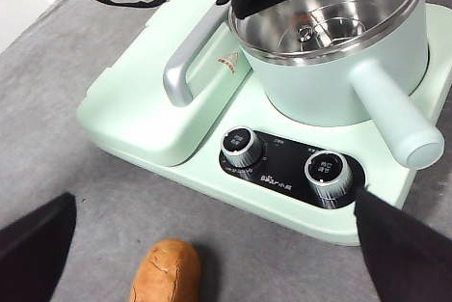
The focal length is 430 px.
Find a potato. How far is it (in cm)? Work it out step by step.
Pixel: (163, 286)
Edges: (132, 284), (198, 292)
Span in pixels = sqrt((198 - 132)**2 + (292 - 284)**2) = 66 px
Actual span ~ 5.7 cm
Depth = focal length * actual span / span in pixels = 430 * 5.7 / 66 = 37.1 cm
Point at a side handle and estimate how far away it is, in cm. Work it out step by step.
Pixel: (401, 127)
Edges: (351, 71), (433, 162)
Span in pixels = sqrt((433 - 351)**2 + (162 - 71)**2) = 122 px
Actual span ~ 8.6 cm
Depth = focal length * actual span / span in pixels = 430 * 8.6 / 122 = 30.3 cm
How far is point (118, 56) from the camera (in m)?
0.707
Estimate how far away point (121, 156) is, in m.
0.482
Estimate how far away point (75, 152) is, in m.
0.586
